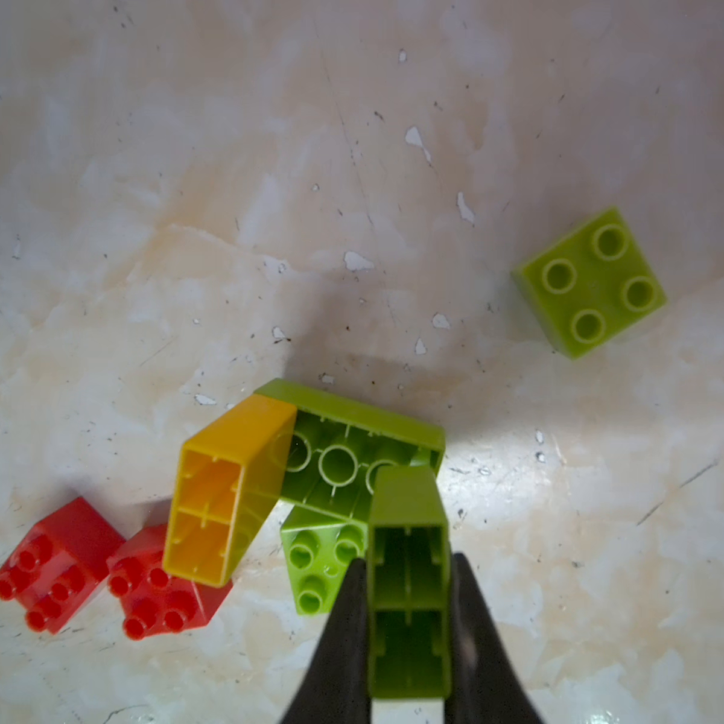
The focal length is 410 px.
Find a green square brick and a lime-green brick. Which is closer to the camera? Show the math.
Green square brick: pixel (411, 667), depth ≈ 7.4 cm
Lime-green brick: pixel (587, 285), depth ≈ 11.9 cm
Comparison: 7.4 < 11.9
Closer: green square brick
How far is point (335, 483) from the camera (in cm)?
12.3
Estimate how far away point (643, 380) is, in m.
0.141
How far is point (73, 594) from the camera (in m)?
0.149
